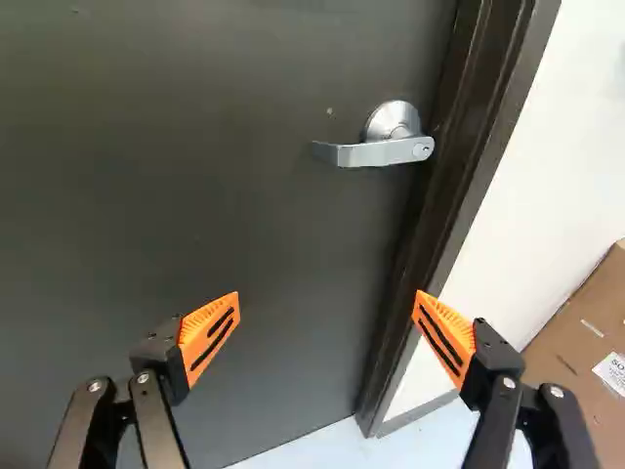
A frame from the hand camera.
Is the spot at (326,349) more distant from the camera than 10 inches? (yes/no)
Yes.

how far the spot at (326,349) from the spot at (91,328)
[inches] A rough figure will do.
17 inches.

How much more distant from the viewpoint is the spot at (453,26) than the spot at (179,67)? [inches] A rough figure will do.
2 inches.

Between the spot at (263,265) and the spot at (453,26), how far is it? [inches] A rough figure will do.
16 inches.

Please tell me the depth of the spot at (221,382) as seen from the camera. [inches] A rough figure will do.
20 inches.

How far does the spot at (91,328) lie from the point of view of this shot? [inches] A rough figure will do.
13 inches.

